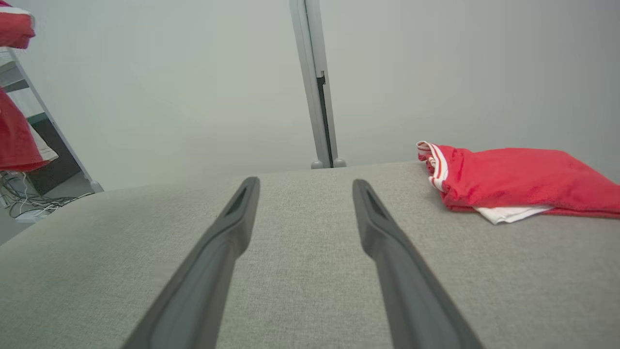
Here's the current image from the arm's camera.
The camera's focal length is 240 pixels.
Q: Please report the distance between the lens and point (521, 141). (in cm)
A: That's 60.1 cm.
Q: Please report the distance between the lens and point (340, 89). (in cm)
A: That's 62.3 cm.
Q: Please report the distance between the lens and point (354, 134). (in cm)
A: That's 67.5 cm.
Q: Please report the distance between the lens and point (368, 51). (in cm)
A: That's 56.7 cm.
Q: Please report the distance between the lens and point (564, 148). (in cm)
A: That's 58.7 cm.
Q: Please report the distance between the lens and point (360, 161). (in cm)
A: That's 71.4 cm.
